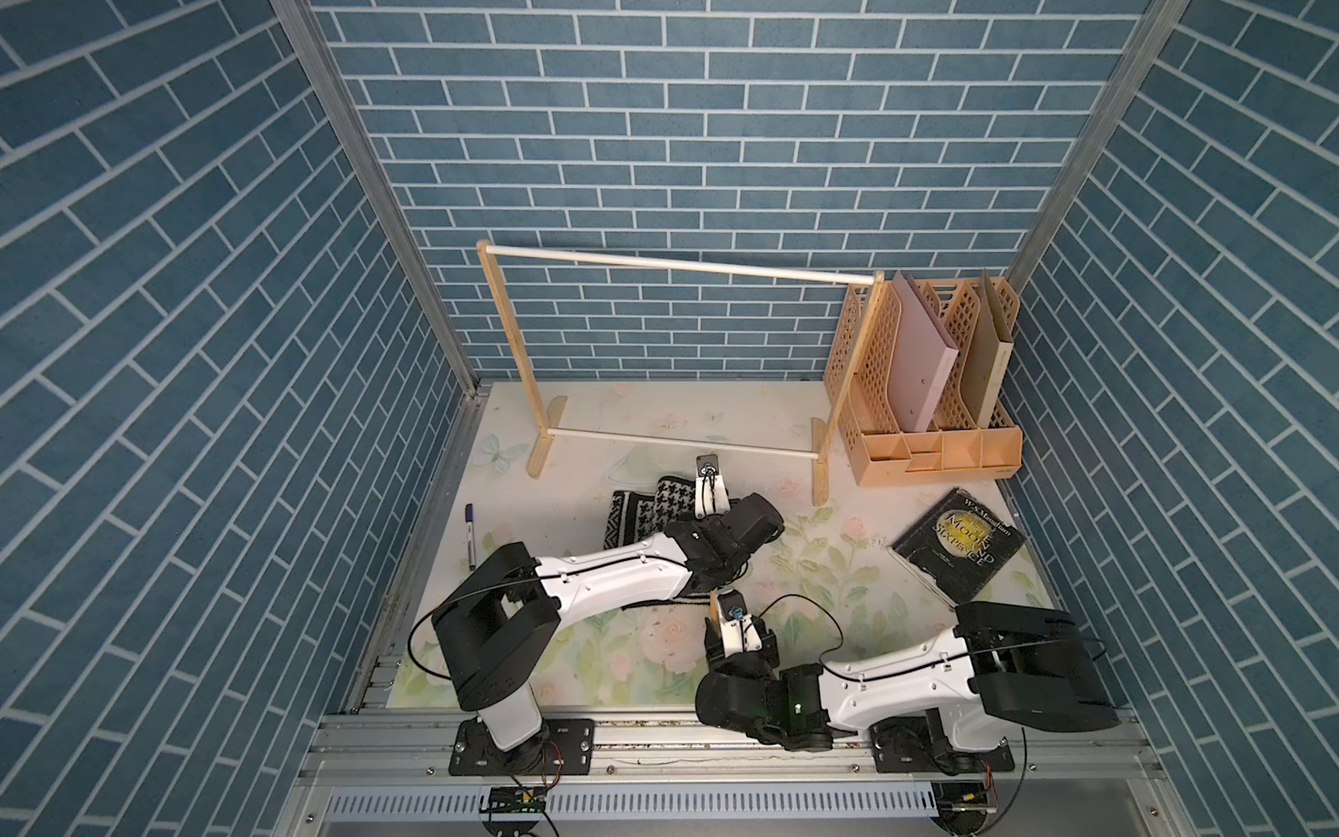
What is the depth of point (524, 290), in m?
1.064
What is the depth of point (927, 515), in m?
0.999
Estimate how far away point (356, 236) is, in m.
0.865
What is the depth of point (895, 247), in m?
1.004
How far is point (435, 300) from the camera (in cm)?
106.5
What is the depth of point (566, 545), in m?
0.965
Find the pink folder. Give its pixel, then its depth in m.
(925, 353), 0.890 m
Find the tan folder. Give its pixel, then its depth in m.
(992, 344), 0.901 m
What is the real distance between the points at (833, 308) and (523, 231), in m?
0.646
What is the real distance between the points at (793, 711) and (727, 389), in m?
0.770
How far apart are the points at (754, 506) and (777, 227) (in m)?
0.576
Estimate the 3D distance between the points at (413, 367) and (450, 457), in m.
0.216
